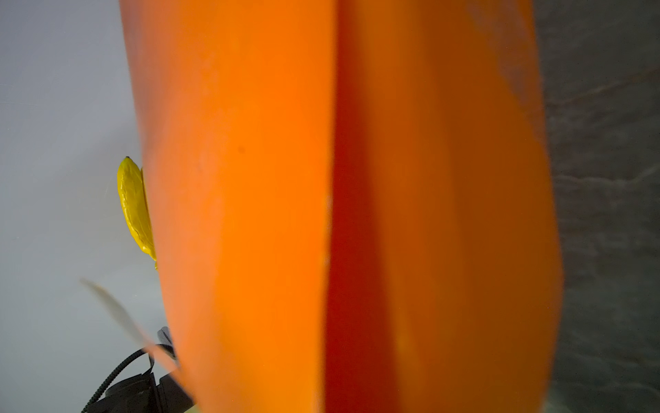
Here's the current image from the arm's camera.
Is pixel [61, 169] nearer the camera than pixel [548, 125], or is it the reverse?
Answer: Pixel [548, 125].
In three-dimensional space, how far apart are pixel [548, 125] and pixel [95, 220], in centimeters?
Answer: About 72.9 centimetres.
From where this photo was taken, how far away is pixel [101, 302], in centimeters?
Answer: About 53.2 centimetres.
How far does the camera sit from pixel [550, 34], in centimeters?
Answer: About 6.6 centimetres.
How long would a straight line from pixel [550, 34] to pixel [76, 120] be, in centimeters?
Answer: About 71.9 centimetres.
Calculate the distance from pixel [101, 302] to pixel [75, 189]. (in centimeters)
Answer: About 24.8 centimetres.
